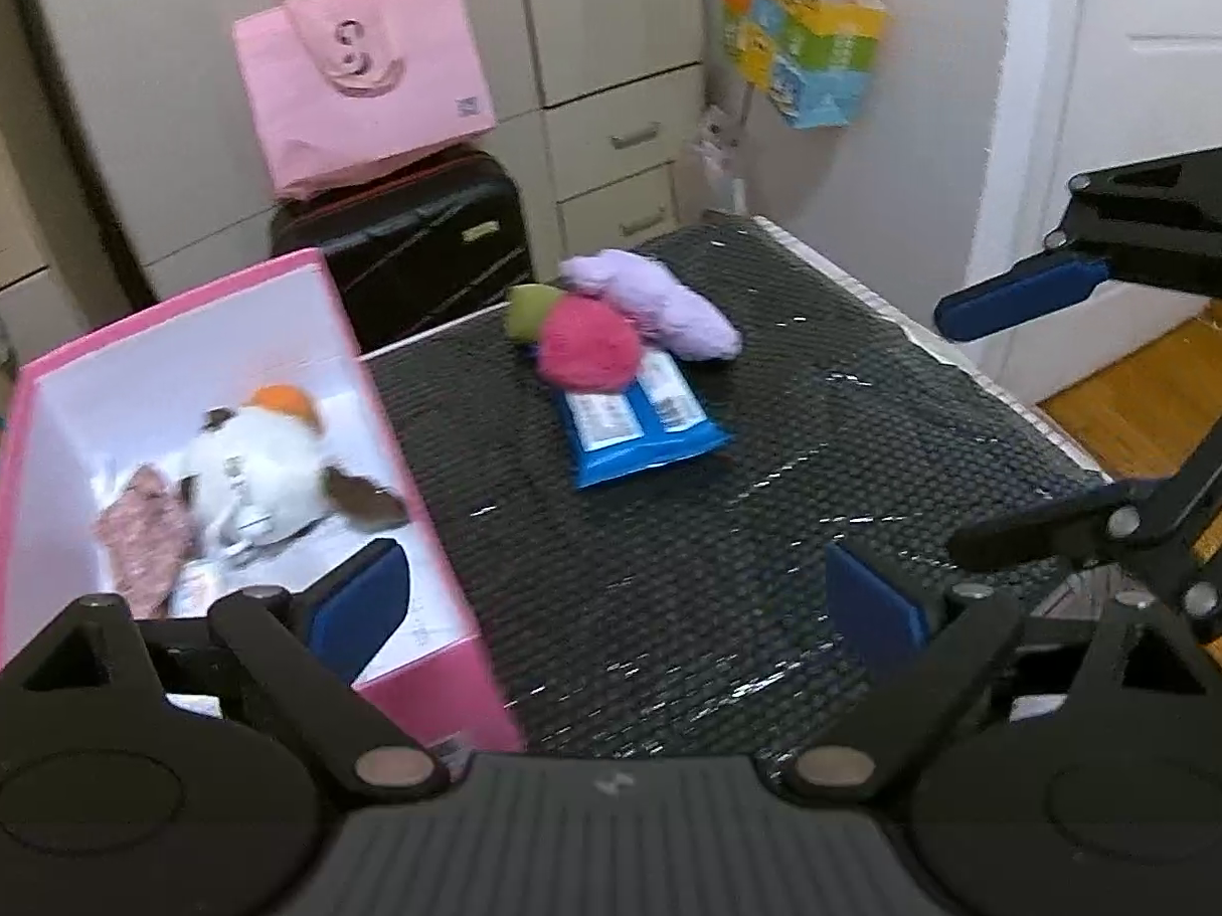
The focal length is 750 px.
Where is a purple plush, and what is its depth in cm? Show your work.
Pixel: (662, 303)
Endpoints: (585, 255), (737, 356)
Size in the image = sqrt((737 - 585)^2 + (356 - 255)^2) = 182 px
Actual size ≈ 10.7 cm
Depth = focal length * actual size / size in the image = 750 * 10.7 / 182 = 44.1 cm
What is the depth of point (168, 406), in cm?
41.4
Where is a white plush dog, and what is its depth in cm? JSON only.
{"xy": [259, 459], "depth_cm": 34.8}
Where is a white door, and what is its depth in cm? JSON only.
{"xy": [1185, 56], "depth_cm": 85.7}
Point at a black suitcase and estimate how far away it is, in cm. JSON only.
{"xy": [410, 247], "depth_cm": 96.2}
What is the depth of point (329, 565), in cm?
36.0
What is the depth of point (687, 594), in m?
0.348
